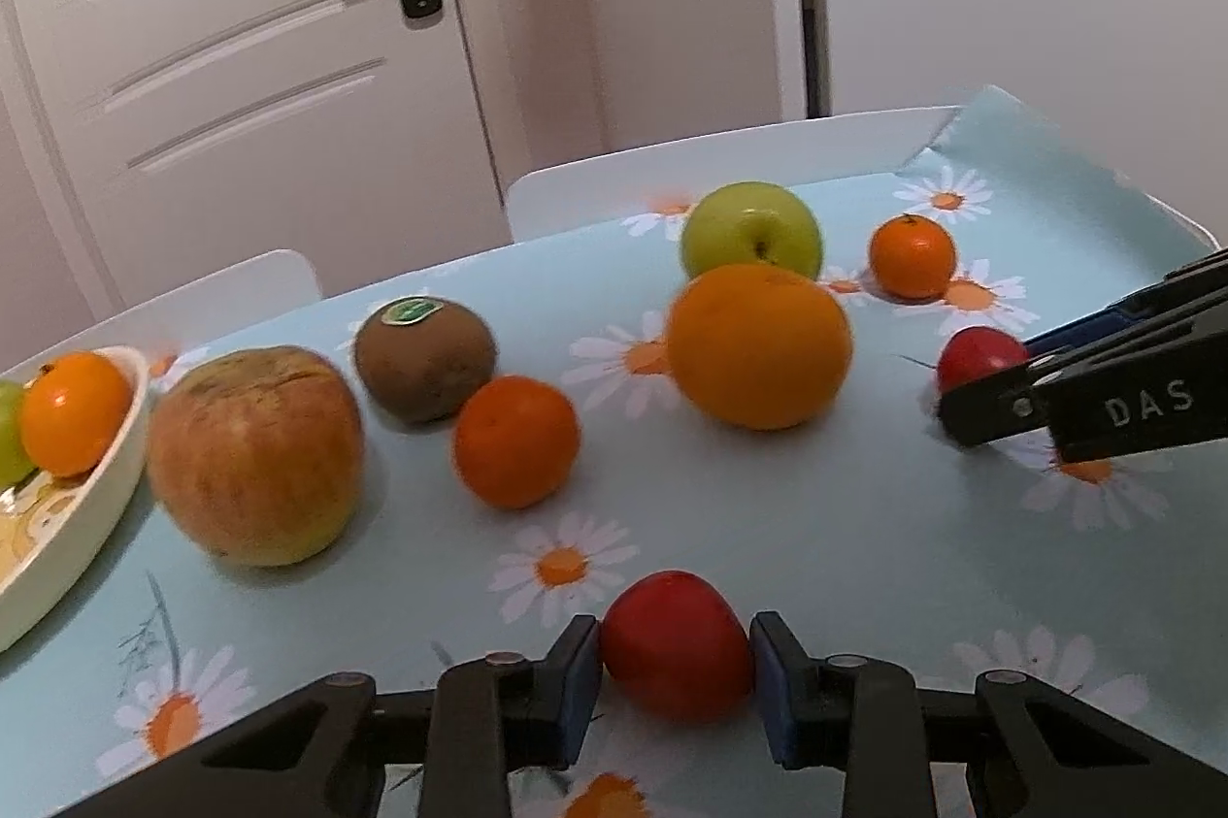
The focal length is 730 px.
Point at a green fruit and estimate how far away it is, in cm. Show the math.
Position in the image: (744, 218)
Endpoints: (684, 228), (819, 231)
Size in pixels = √((819 - 684)² + (231 - 228)²) = 135 px
Real size ≈ 5.1 cm
Depth = focal length × real size / size in pixels = 730 × 5.1 / 135 = 27.6 cm
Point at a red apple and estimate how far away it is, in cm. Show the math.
Position in the image: (674, 643)
Endpoints: (630, 587), (725, 714)
Size in pixels = √((725 - 630)² + (714 - 587)²) = 159 px
Real size ≈ 3.3 cm
Depth = focal length × real size / size in pixels = 730 × 3.3 / 159 = 15.2 cm
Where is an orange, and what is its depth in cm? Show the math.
Position in the image: (760, 345)
Endpoints: (667, 320), (846, 371)
Size in pixels = √((846 - 667)² + (371 - 320)²) = 186 px
Real size ≈ 5.6 cm
Depth = focal length × real size / size in pixels = 730 × 5.6 / 186 = 22.0 cm
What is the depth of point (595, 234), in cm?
34.9
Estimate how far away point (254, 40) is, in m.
0.861
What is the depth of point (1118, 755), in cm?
7.3
